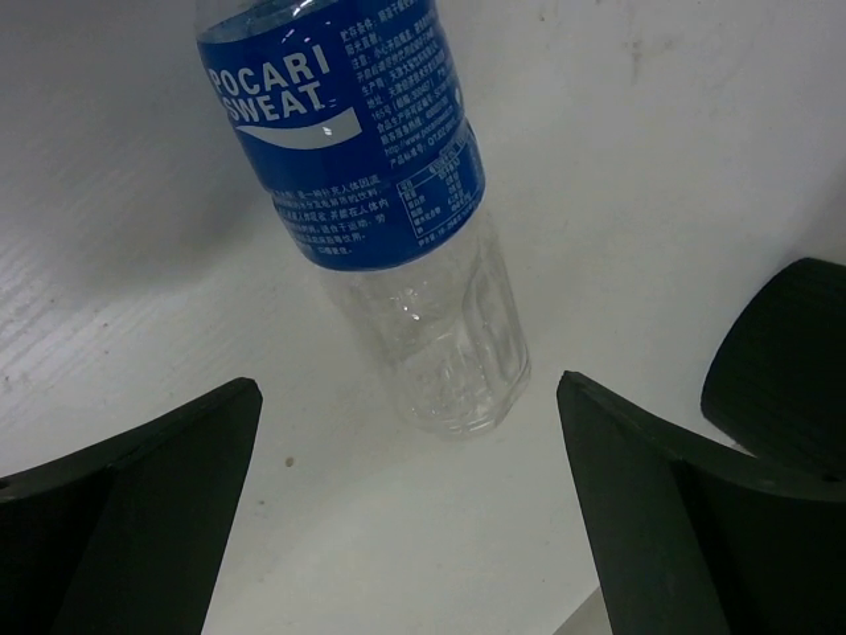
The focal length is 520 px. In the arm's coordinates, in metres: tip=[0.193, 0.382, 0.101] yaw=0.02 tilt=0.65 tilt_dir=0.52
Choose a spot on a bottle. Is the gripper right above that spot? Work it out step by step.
Bottle: at (339, 91)
Spot straight below the gripper: (302, 281)
Offset right in the picture ~ -0.003 m
Offset up in the picture ~ 0.077 m
Picture right, in the arm's axes = (cos(yaw), sin(yaw)) = (cos(0.02), sin(0.02)) = (1.000, 0.020)
Picture up, in the arm's axes = (-sin(yaw), cos(yaw)) = (-0.020, 1.000)
Move = offset right * picture right + offset up * picture up = -0.003 * (1.000, 0.020) + 0.077 * (-0.020, 1.000) = (-0.005, 0.077) m
Goal = tip + move = (0.193, 0.382) + (-0.005, 0.077) = (0.188, 0.459) m
Length of the move = sqrt((-0.005)**2 + 0.077**2) = 0.077 m
Lined up (within 0.02 m)? 0.077 >= 0.02, so no
